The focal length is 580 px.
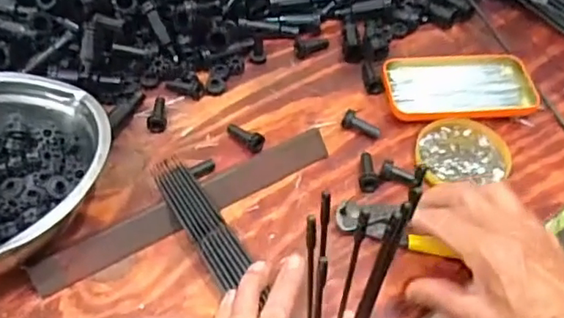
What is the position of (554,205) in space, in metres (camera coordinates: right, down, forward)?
(0.242, 0.041, 0.513)

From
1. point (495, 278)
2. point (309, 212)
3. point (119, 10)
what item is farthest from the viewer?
point (119, 10)

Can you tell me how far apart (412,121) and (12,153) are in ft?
1.19

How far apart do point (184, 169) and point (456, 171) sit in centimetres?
24.3

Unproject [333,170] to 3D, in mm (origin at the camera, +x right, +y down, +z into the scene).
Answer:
(47, 10, 522)

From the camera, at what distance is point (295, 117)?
0.56 meters

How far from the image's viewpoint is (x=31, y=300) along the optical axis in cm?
43.6

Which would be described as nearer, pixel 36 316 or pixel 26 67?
pixel 36 316

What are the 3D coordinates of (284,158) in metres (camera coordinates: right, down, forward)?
(0.002, 0.000, 0.527)

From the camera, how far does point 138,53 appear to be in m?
0.56

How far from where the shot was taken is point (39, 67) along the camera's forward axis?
1.778 feet

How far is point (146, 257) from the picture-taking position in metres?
0.46

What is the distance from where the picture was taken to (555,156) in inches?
21.22

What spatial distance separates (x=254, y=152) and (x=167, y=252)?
12.5 cm

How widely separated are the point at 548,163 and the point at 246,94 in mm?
294

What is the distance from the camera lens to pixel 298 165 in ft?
1.72

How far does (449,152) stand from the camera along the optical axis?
1.757ft

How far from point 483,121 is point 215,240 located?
286 millimetres

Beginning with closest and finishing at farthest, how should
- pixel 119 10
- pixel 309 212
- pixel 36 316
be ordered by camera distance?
pixel 36 316 → pixel 309 212 → pixel 119 10

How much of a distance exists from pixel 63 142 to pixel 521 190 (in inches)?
16.11

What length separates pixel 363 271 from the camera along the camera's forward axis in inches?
17.99

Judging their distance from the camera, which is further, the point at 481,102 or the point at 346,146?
the point at 481,102

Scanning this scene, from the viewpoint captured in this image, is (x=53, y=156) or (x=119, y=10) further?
(x=119, y=10)
